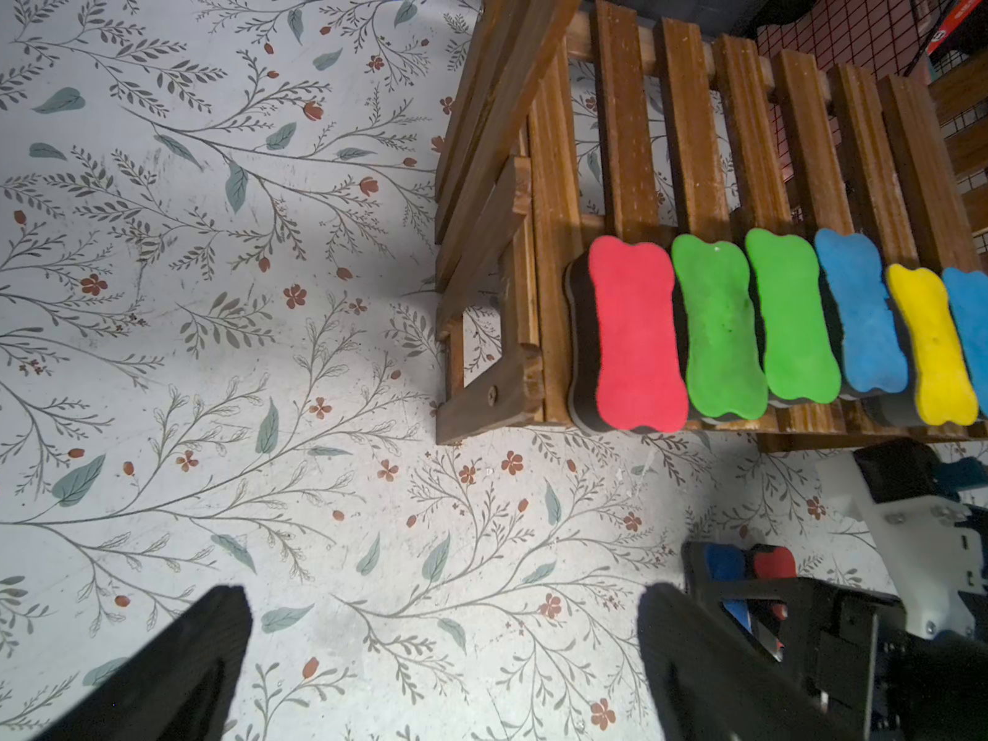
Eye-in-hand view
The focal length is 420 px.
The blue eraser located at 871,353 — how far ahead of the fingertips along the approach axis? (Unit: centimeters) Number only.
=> 9.8
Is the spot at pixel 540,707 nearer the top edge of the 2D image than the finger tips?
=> no
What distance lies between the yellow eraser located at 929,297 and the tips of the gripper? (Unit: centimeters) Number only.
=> 25.2
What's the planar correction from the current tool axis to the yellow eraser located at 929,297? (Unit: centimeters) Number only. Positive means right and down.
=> [+22.1, -3.1]
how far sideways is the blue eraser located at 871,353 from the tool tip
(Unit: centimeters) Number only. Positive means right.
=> +18.5
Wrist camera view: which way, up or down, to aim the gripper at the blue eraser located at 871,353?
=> up
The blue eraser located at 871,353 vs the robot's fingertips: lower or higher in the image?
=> higher
